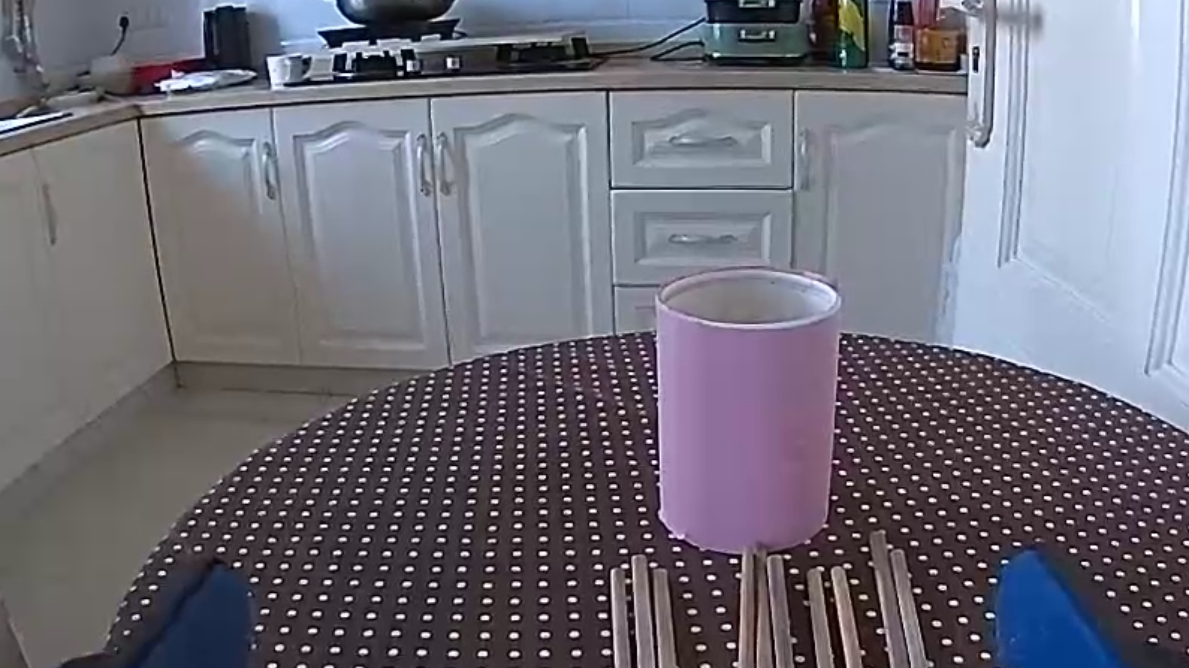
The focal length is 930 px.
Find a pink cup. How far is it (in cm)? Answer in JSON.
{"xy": [748, 339], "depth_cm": 35.8}
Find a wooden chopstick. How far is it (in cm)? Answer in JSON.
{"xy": [781, 616], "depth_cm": 33.6}
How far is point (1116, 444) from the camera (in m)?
0.461
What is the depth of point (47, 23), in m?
2.269
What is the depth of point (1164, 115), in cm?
62.1
